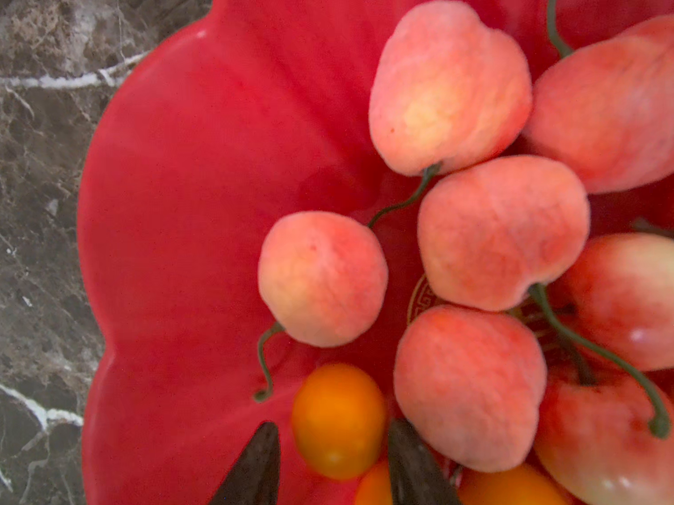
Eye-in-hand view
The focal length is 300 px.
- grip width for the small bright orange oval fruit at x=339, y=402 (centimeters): 3.0
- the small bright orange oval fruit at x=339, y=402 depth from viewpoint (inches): 3.6
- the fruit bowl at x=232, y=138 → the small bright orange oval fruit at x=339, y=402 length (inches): 3.3
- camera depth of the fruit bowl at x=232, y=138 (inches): 3.7
